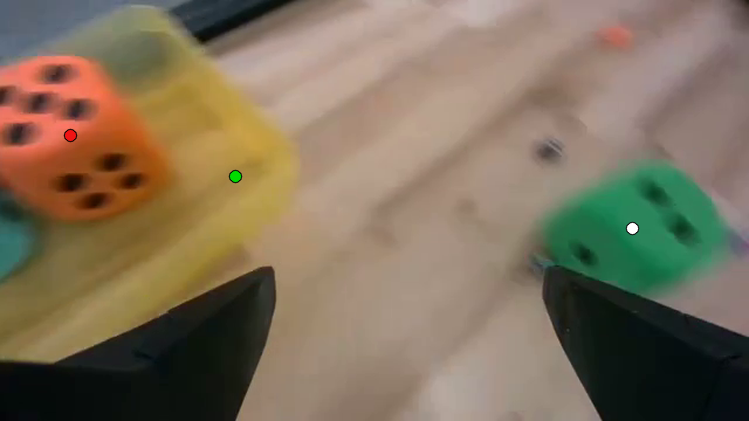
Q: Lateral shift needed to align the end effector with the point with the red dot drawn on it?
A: 190 millimetres left
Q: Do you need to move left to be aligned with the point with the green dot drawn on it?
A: Yes
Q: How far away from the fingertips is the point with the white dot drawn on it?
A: 194 millimetres
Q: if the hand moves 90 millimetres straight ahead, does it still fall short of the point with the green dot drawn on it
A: Yes
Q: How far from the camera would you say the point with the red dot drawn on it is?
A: 218 millimetres
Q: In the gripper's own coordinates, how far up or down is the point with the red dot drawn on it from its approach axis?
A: 24 millimetres up
